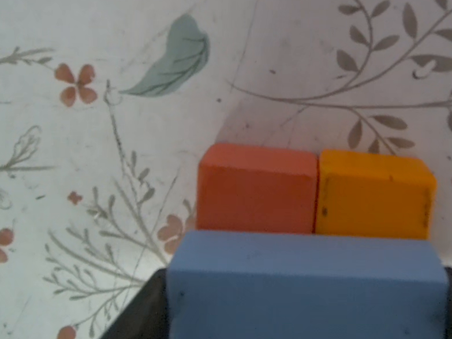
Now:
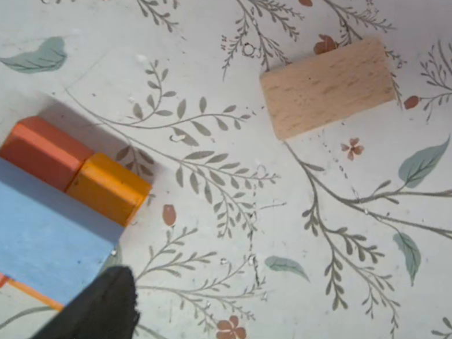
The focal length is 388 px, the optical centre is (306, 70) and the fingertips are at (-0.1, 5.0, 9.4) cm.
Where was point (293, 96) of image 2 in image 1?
out of view
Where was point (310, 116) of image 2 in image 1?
out of view
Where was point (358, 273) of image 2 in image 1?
out of view
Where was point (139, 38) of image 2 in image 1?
out of view
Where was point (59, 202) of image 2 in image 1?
[320, 254]
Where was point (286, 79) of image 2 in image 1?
out of view
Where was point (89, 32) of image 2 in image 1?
out of view
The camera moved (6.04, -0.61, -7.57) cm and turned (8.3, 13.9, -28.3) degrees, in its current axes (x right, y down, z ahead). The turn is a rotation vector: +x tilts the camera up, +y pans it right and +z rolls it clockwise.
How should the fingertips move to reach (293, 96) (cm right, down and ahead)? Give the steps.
In image 1: out of view, so can't triangulate
Estimated depth ≈ 17.6 cm
Right of the camera = (x - centre x) * depth / focal length = (293 - 306) * 17.6 / 388 = -0.6 cm
Down from the camera = (y - centre y) * depth / focal length = (96 - 70) * 17.6 / 388 = 1.2 cm
Offset = (right, down, depth) - fingertips = (-0.6, 1.2, 17.6) - (-0.1, 5.0, 9.4) = (-0.5, -3.8, 8.2) cm
If I closed now, would that point be between the fingertips? no
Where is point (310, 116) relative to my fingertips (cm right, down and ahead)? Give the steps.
In image 1: out of view, so can't triangulate
Estimated depth ≈ 17.8 cm
Right of the camera = (x - centre x) * depth / focal length = (310 - 306) * 17.8 / 388 = 0.2 cm
Down from the camera = (y - centre y) * depth / focal length = (116 - 70) * 17.8 / 388 = 2.1 cm
Offset = (right, down, depth) - fingertips = (0.2, 2.1, 17.8) - (-0.1, 5.0, 9.4) = (0.3, -2.9, 8.4) cm
If I closed now, would that point be between the fingertips? no
